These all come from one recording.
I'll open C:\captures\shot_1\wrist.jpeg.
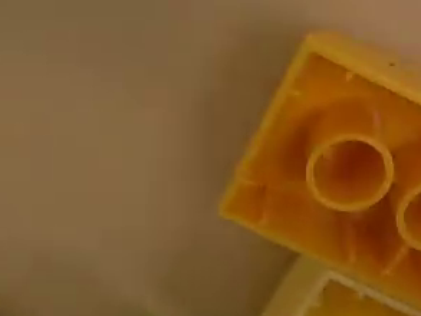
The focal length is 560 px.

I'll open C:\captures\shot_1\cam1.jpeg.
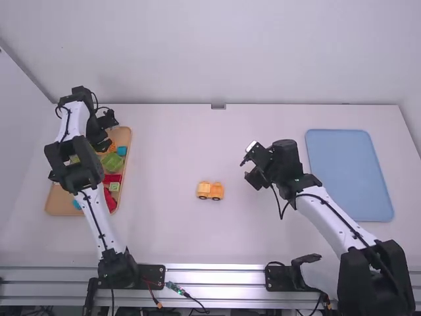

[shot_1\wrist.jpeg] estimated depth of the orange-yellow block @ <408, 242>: 9.0 centimeters
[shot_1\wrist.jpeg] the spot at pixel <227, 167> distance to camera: 11.7 centimeters
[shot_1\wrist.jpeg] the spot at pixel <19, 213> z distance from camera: 13.1 centimeters
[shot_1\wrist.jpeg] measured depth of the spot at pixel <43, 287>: 14.0 centimeters
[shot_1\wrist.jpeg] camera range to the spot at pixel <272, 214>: 9.5 centimeters
